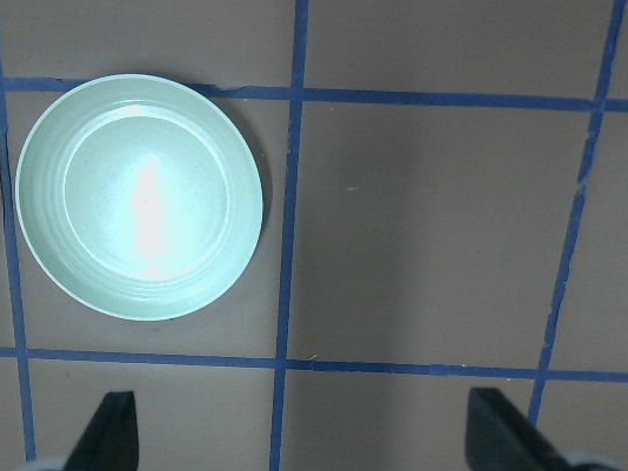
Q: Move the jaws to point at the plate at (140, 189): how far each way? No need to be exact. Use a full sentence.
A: Aligning the claw with the plate in the gripper's own frame takes 12 cm to the left and 4 cm up.
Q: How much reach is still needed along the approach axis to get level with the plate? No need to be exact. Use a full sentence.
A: Only counting the approach direction, the plate is forward of the fingertip plane by 30 cm.
